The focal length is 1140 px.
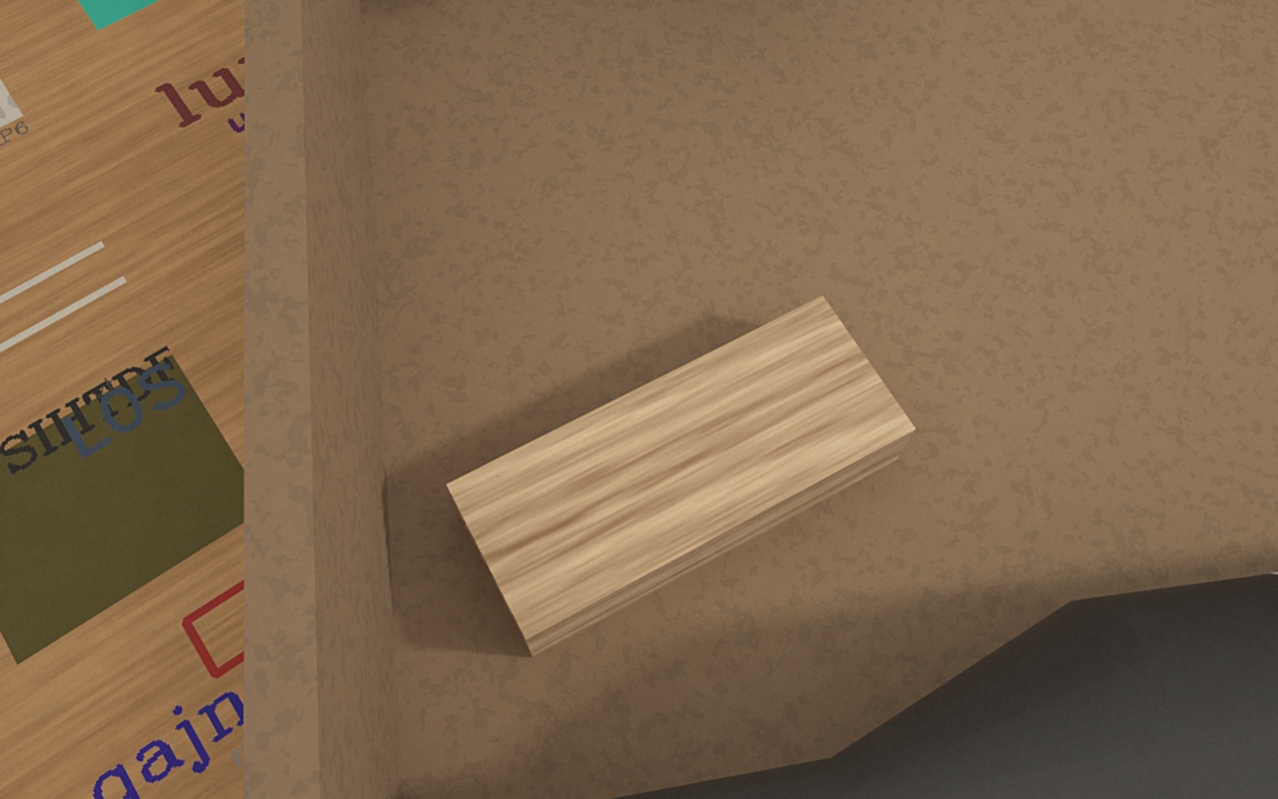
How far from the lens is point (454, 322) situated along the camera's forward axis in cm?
28.8

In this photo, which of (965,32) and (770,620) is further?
(965,32)

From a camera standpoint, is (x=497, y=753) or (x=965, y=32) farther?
(x=965, y=32)

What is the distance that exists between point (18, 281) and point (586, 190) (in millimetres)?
148

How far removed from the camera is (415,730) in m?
0.248

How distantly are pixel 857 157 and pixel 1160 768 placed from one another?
0.181 meters

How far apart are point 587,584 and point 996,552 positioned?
3.82 inches

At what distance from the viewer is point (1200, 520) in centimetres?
26.9

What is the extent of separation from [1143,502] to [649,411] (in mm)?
120

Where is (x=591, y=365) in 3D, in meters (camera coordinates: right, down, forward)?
(-0.012, -0.009, 0.283)

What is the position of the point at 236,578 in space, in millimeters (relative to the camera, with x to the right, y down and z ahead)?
(-93, 41, 264)

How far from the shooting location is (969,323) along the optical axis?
11.37 inches

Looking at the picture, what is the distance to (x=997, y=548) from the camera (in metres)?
0.265

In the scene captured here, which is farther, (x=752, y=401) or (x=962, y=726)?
(x=752, y=401)

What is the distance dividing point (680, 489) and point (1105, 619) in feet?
0.295

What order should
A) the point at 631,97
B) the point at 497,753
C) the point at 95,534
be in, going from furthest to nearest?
the point at 631,97, the point at 95,534, the point at 497,753

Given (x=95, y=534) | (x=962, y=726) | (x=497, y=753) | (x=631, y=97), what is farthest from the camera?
(x=631, y=97)

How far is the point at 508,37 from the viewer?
324mm

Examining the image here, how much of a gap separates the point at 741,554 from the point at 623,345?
0.061 meters

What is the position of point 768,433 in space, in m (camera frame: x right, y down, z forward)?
(0.029, 0.008, 0.255)

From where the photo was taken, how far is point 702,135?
31.1 cm

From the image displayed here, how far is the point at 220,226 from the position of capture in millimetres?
302

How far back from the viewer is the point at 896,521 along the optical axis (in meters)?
0.268
